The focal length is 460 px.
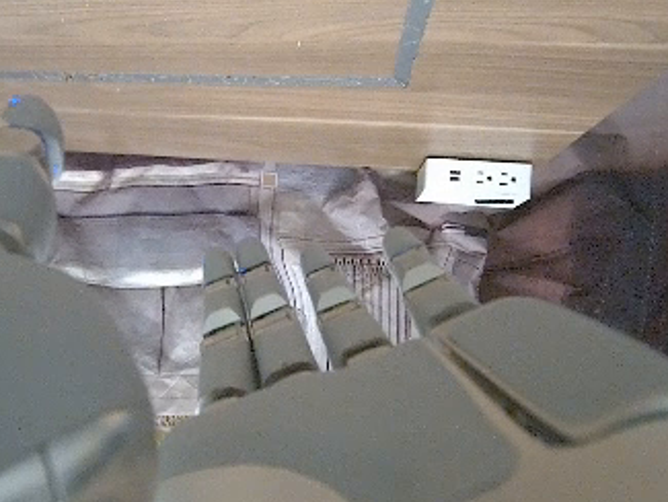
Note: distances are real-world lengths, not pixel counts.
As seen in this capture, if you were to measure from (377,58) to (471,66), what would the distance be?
0.09 metres

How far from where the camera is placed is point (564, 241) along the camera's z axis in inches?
29.56

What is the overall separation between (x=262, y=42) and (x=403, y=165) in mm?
356

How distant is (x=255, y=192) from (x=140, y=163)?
0.701 ft

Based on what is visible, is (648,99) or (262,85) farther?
(648,99)

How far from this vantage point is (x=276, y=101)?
54.7 centimetres

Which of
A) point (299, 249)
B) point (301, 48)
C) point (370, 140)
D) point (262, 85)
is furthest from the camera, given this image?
point (299, 249)

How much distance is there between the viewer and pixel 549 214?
0.76 meters

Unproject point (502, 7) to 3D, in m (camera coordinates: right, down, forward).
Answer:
(0.121, -0.167, 0.379)

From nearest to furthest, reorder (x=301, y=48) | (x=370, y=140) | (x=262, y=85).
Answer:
(x=301, y=48) < (x=262, y=85) < (x=370, y=140)

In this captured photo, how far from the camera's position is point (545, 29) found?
1.333ft

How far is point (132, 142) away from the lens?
706mm

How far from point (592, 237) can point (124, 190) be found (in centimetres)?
74.8

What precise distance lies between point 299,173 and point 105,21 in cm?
41.6

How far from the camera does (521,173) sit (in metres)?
0.69

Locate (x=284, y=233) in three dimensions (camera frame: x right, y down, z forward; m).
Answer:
(-0.086, -0.026, 0.747)

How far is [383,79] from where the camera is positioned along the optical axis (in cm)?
48.8

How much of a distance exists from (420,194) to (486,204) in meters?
0.10

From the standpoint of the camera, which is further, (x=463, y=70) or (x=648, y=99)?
(x=648, y=99)

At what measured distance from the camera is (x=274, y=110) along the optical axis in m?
0.57

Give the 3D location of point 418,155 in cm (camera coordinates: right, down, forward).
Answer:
(11.2, -12.4, 69.1)

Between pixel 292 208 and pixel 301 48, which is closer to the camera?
pixel 301 48

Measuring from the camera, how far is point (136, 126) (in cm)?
63.6
